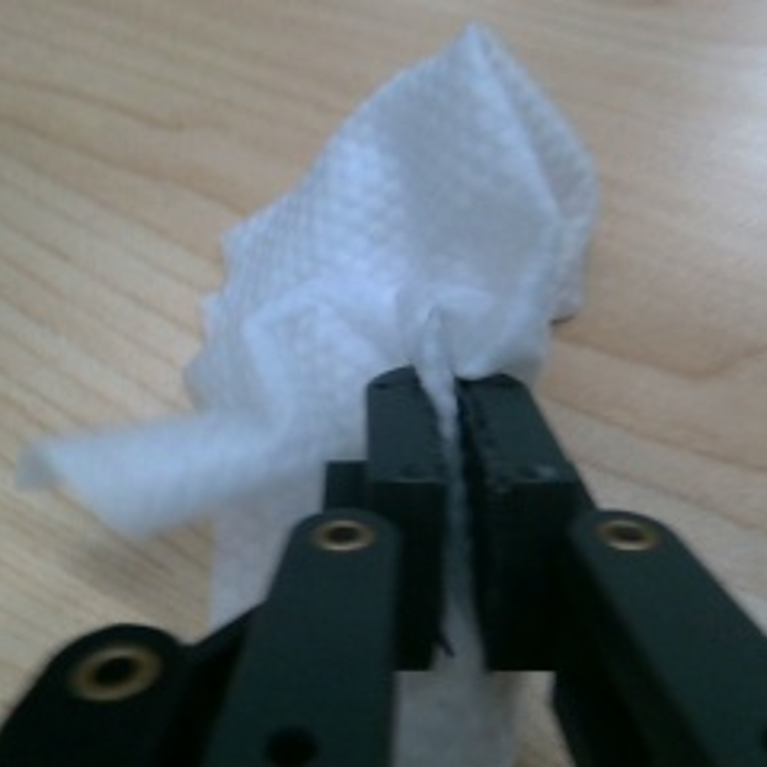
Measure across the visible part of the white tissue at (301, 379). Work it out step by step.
Actual size ≈ 9.3 cm
Edge pixels: (143, 531), (568, 125)
Size in the image = √((568 - 143)² + (531 - 125)²) = 588 px
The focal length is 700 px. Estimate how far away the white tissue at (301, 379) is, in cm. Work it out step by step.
Distance from the camera = focal length · actual size / size in the image = 700 · 9.3 / 588 = 11.1 cm
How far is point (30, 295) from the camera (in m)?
0.142
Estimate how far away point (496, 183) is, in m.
0.103
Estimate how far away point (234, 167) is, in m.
0.157
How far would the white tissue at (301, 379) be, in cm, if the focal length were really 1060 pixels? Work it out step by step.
Distance from the camera = focal length · actual size / size in the image = 1060 · 9.3 / 588 = 16.8 cm
